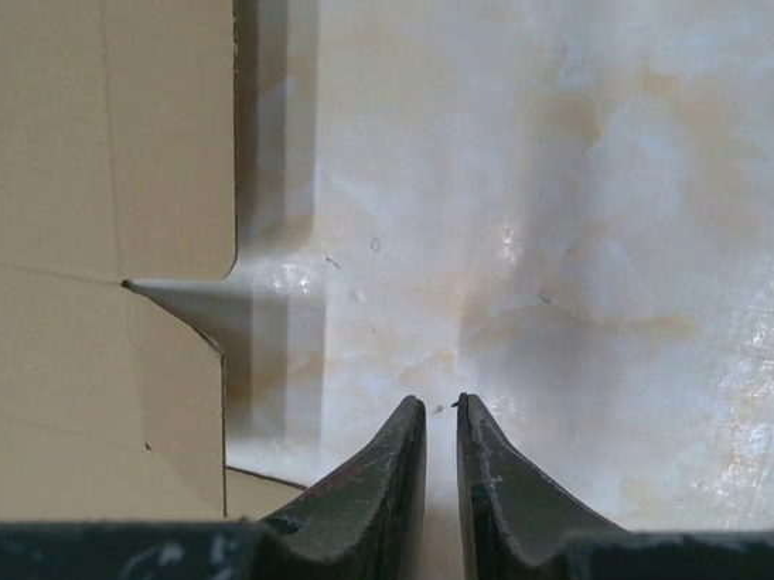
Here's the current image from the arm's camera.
* **the cardboard at (45, 84) approach depth from the jaw tips:** 9.3 cm
* **the cardboard at (45, 84) left-right relation to gripper:** Left
